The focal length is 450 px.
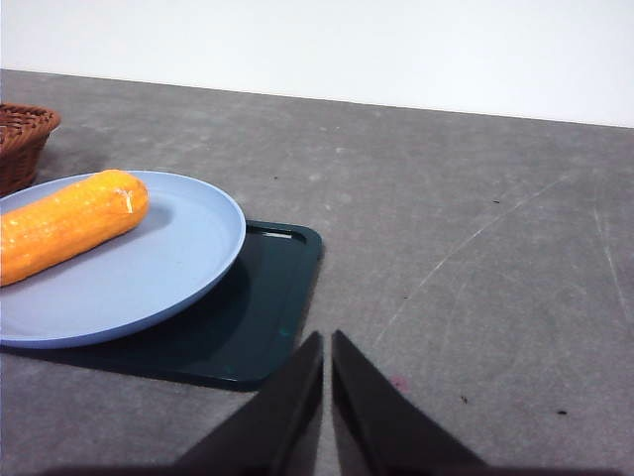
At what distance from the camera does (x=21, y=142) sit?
1.231ft

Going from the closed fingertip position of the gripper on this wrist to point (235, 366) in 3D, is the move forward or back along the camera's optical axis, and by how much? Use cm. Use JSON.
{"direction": "forward", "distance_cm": 13.4}

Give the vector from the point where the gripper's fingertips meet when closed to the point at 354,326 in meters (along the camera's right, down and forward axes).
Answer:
(0.018, 0.030, 0.170)

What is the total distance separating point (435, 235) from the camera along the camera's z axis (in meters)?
0.393

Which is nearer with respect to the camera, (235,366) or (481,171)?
(235,366)

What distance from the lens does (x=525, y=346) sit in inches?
11.29

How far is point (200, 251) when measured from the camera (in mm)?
337

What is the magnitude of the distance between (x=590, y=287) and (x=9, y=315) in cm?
40.2

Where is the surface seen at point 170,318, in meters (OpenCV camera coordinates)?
(-0.099, 0.053, 0.288)

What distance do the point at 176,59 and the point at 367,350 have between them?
0.621 m

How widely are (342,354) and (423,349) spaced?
0.629ft

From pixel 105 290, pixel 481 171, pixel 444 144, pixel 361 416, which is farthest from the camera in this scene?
pixel 444 144

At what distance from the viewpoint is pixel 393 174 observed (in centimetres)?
49.9

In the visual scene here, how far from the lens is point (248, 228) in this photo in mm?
377

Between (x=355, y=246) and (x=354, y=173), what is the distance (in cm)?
14.6

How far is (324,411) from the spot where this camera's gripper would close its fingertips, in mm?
133

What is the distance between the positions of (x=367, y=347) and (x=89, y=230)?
207 millimetres

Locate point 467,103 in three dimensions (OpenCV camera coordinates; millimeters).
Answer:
(217, -204, 686)

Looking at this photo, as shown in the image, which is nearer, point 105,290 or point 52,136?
point 105,290

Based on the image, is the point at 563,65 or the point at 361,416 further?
the point at 563,65

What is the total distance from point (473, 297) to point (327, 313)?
0.108m

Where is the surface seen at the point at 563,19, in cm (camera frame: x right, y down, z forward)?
(32.3, -29.5, 60.8)

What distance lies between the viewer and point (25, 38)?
73.4 centimetres

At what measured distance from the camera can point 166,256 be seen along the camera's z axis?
0.333 m

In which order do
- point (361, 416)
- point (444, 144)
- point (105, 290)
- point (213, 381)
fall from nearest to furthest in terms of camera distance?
point (361, 416) < point (213, 381) < point (105, 290) < point (444, 144)

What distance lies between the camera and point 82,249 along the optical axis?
1.043 ft

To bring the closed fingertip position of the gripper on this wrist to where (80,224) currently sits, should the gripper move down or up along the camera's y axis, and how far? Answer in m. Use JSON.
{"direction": "up", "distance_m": 0.038}
